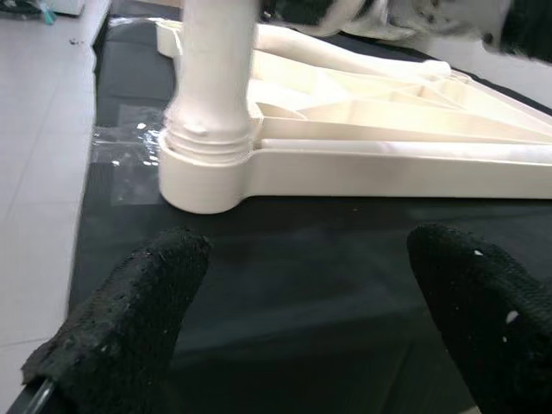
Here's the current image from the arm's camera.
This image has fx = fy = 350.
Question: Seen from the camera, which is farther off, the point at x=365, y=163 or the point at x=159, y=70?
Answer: the point at x=159, y=70

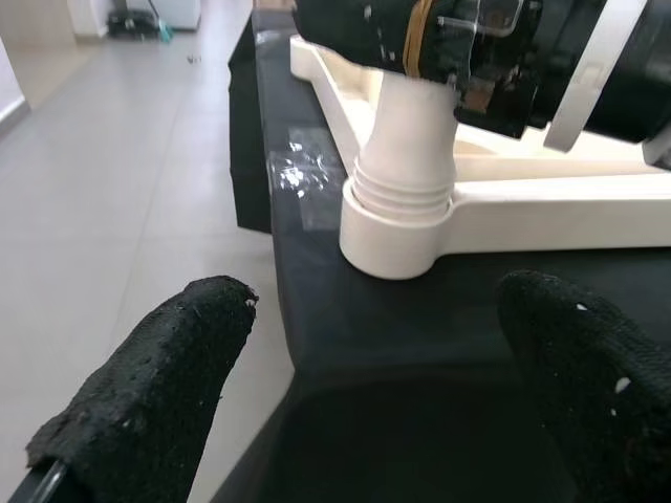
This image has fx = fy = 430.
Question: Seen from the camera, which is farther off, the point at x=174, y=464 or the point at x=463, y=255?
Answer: the point at x=463, y=255

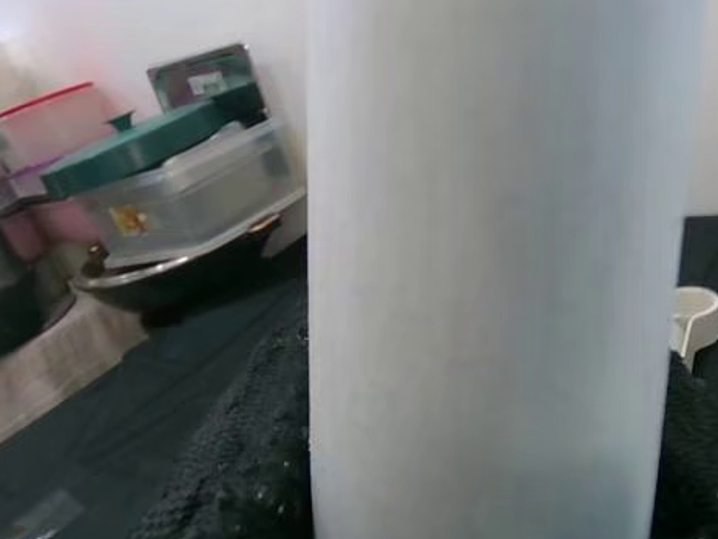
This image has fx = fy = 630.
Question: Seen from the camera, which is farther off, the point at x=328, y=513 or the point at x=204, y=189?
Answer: the point at x=204, y=189

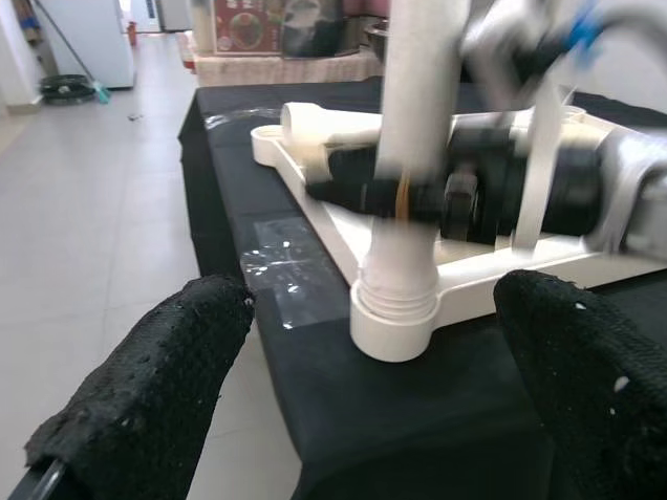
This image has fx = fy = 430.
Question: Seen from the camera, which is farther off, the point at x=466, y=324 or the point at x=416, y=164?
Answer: the point at x=466, y=324

